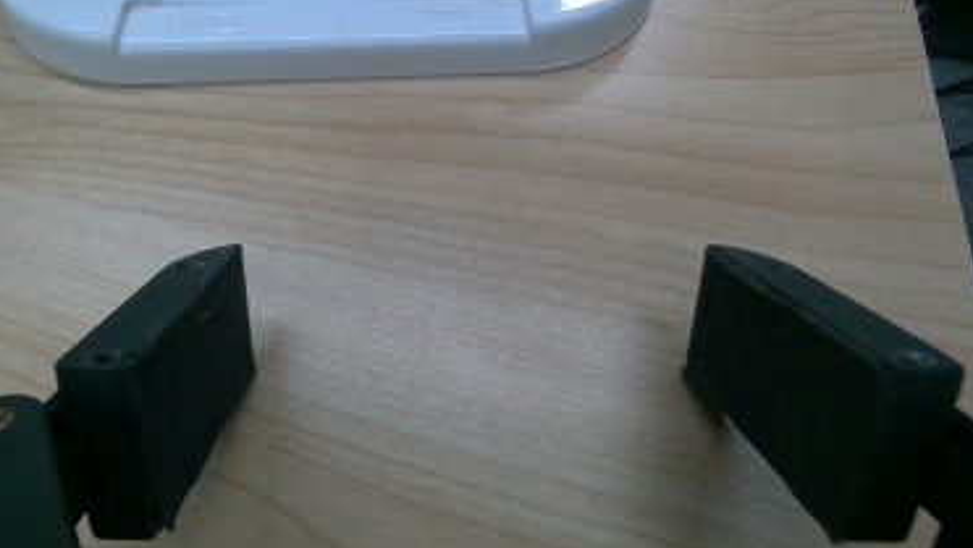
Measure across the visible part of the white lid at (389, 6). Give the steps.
True size ≈ 15.2 cm
Endpoints: (3, 6), (649, 6)
Apparent size = 649 - 3 = 646 px
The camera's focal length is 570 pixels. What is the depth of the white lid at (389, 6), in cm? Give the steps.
Distance from the camera = focal length × true size / apparent size = 570 × 15.2 / 646 = 13.4 cm
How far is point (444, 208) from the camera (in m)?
0.118
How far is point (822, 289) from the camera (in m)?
0.072
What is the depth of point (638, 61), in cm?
13.8
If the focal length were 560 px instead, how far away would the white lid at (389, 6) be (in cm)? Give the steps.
Distance from the camera = focal length × true size / apparent size = 560 × 15.2 / 646 = 13.2 cm
